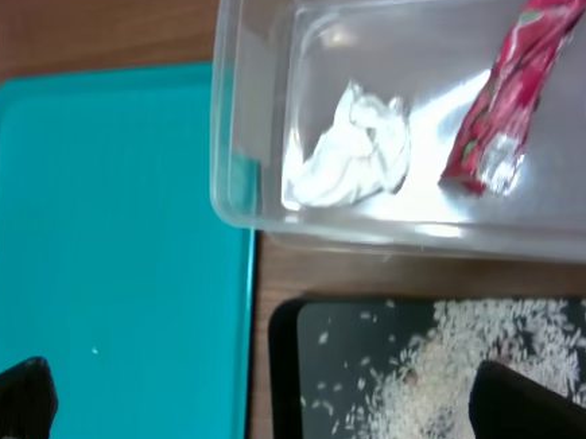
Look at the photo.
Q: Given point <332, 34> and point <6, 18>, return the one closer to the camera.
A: point <332, 34>
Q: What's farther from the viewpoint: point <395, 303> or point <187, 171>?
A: point <187, 171>
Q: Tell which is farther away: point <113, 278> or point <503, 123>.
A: point <113, 278>
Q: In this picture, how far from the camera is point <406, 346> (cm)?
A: 31.6 centimeters
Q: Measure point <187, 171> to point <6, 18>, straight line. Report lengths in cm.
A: 28.0 centimeters
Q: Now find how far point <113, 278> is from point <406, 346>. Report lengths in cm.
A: 25.4 centimeters
